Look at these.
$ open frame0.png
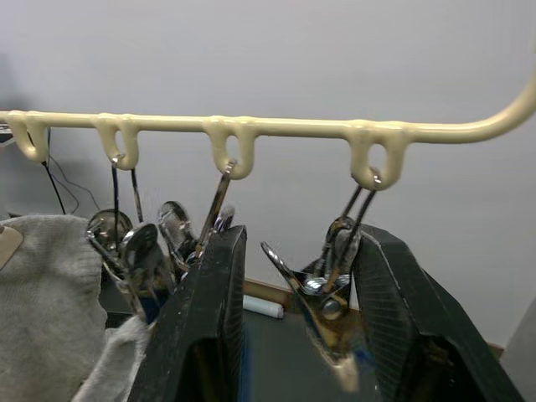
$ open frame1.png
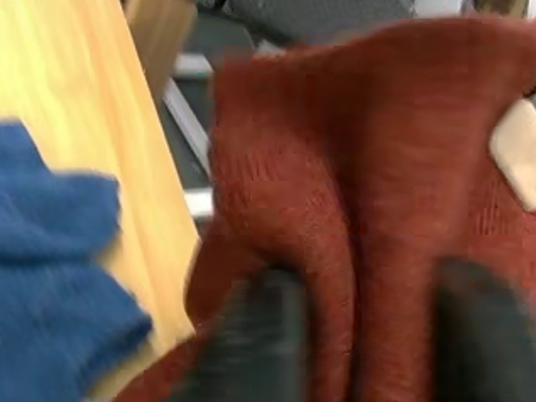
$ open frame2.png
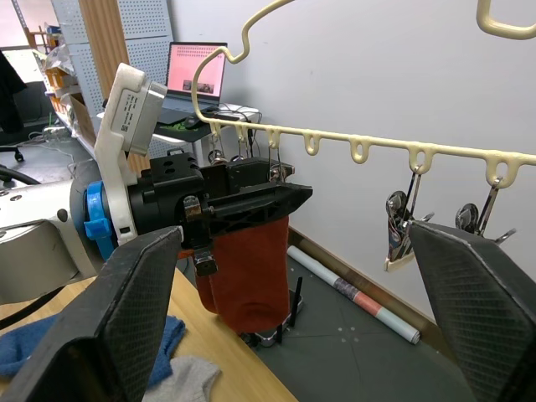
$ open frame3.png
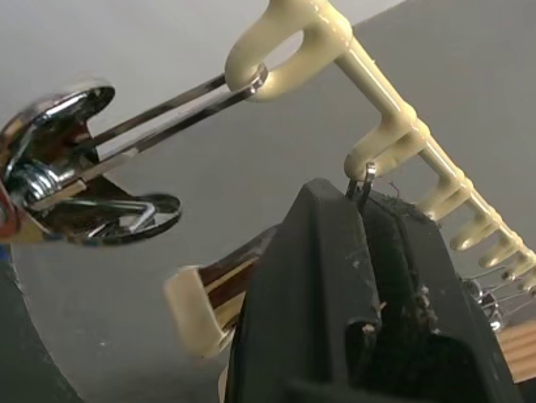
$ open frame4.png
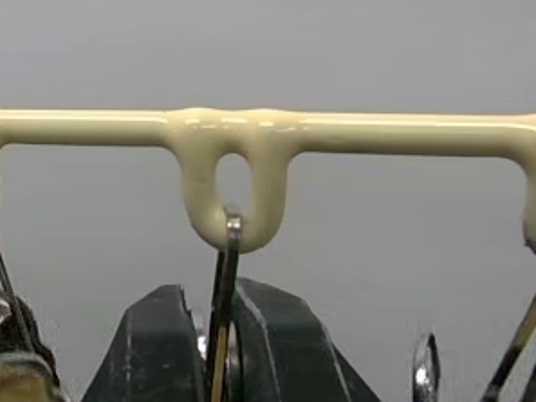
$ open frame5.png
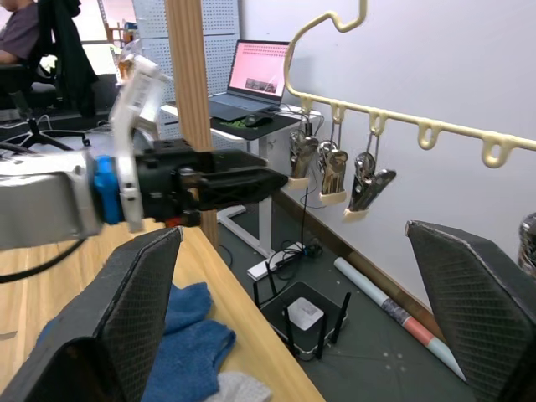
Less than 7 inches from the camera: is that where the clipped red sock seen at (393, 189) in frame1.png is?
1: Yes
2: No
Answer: 1
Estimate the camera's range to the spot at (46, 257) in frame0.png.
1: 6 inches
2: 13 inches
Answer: 1
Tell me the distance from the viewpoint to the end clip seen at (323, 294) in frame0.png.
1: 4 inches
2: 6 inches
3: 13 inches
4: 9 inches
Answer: 1
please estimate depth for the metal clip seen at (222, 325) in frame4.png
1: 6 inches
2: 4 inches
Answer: 2
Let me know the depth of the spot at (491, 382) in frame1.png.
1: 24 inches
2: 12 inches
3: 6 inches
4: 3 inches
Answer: 4
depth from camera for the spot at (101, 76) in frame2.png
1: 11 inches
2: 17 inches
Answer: 2
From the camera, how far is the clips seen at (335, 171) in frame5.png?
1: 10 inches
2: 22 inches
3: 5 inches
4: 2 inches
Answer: 1
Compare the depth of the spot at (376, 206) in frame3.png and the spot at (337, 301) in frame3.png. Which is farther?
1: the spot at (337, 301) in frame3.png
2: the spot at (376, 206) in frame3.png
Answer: 2
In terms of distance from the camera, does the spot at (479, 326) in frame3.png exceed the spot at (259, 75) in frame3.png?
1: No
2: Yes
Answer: 1
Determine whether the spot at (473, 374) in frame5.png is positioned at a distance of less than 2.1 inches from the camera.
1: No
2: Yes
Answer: 1
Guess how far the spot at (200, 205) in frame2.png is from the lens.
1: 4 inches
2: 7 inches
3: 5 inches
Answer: 2
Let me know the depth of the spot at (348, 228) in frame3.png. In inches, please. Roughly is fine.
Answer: 3 inches
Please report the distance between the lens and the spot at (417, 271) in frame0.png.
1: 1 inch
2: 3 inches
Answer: 2
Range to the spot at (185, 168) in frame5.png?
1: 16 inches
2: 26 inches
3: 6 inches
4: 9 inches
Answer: 4
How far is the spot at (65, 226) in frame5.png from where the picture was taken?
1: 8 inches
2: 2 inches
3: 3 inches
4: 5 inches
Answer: 1
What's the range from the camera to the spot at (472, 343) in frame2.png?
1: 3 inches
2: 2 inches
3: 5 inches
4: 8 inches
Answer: 1
